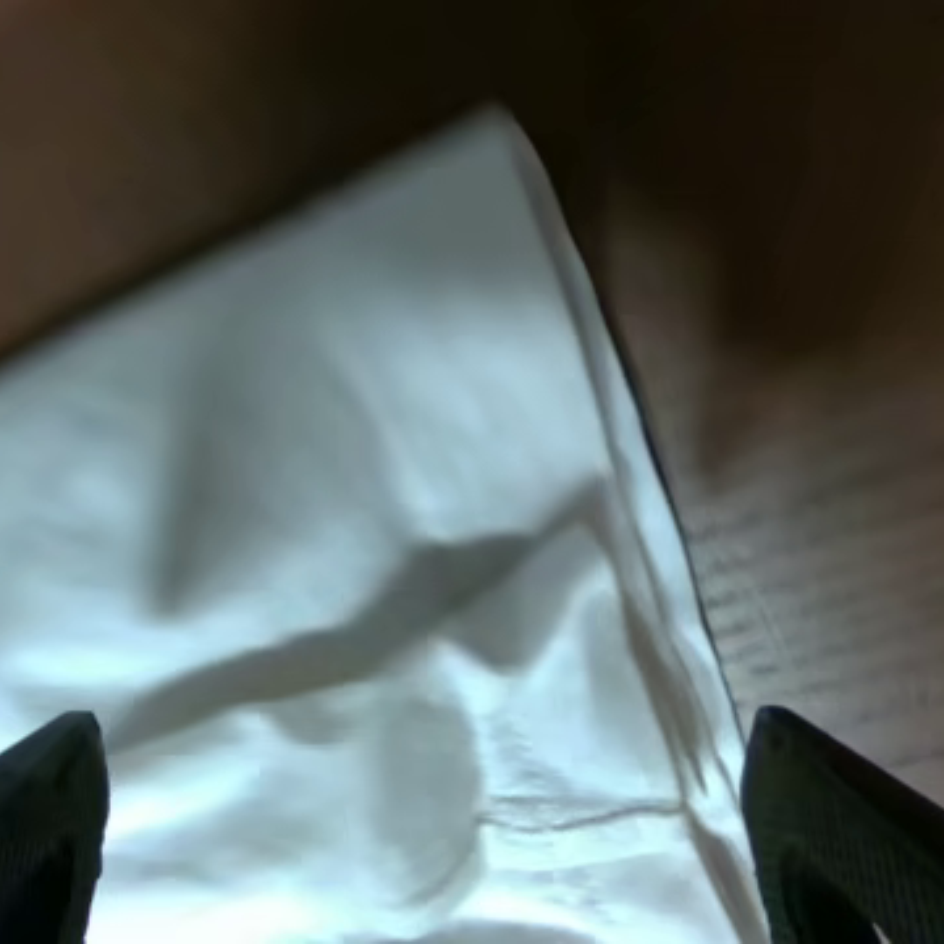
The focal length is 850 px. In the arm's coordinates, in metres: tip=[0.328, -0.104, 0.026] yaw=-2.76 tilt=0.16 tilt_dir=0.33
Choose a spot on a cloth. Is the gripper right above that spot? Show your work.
Cloth: at (279, 528)
Going straight down, the gripper lands at: (459, 600)
Gap right in the image ≈ -0.028 m
Gap up in the image ≈ 0.009 m
Image right, in the arm's axes = (cos(yaw), sin(yaw)) = (cos(-2.76), sin(-2.76)) = (-0.928, -0.372)
Image up, in the arm's axes = (-sin(yaw), cos(yaw)) = (0.372, -0.928)
Move = gap right · image right + gap up · image up = -0.028 · (-0.928, -0.372) + 0.009 · (0.372, -0.928) = (0.029, 0.002) m
Goal = tip + move = (0.328, -0.104) + (0.029, 0.002) = (0.357, -0.102) m
Length of the move = √(0.029² + 0.002²) = 0.029 m
Lined up (within 0.02 m)? 0.029 ≥ 0.02, so no
